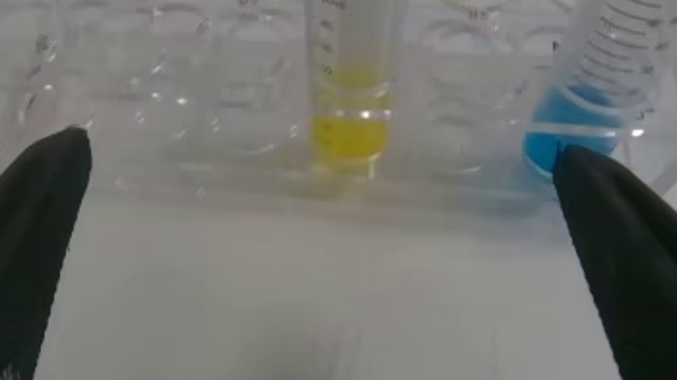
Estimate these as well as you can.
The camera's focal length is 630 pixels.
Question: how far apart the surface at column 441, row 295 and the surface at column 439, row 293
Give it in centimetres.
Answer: 0.1 cm

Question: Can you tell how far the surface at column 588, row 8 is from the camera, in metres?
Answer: 0.175 m

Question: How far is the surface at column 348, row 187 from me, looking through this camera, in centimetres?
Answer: 25.4 cm

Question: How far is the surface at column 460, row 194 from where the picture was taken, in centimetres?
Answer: 25.3 cm

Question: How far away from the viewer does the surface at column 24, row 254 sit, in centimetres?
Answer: 8.6 cm

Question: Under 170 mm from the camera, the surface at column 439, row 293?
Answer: no

